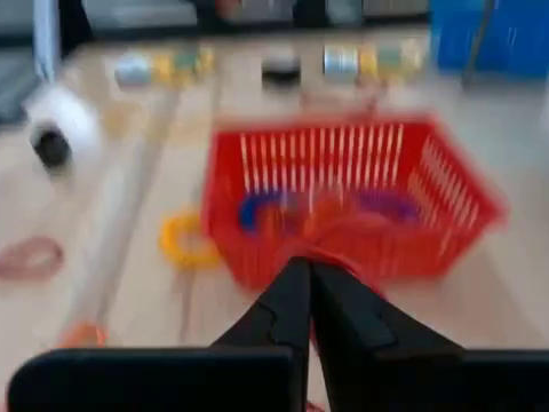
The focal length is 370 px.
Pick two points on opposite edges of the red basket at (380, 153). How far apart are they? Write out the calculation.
Actual size ≈ 15.0 cm
Opposite edges: (203, 208), (491, 194)
Apparent size = √((491 - 203)² + (208 - 194)²) = 288 px
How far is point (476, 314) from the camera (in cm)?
20.6
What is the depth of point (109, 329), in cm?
20.9
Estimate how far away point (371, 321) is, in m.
0.067
